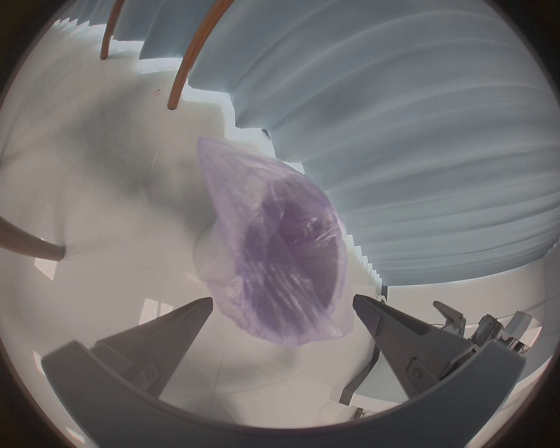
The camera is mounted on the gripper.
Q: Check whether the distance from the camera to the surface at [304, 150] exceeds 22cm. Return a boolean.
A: True
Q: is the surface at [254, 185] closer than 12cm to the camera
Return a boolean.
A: False
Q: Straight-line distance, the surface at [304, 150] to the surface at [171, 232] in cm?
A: Around 44.8cm.
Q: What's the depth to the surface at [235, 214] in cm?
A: Around 13.4cm.
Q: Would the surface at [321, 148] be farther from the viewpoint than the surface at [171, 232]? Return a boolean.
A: True
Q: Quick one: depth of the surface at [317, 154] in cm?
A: Around 53.8cm.
